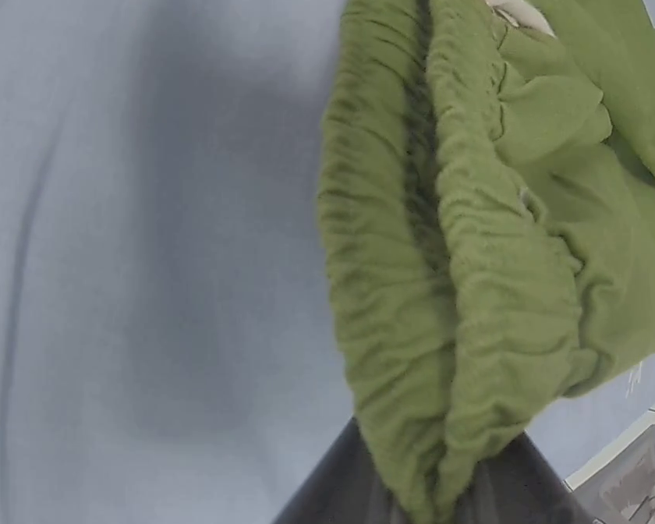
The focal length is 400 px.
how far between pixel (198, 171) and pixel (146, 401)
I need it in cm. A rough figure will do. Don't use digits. seven centimetres
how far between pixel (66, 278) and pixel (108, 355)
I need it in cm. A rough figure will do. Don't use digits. two centimetres
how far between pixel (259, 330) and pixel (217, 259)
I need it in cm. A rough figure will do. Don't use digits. three centimetres
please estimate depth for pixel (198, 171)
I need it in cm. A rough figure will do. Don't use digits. twelve centimetres
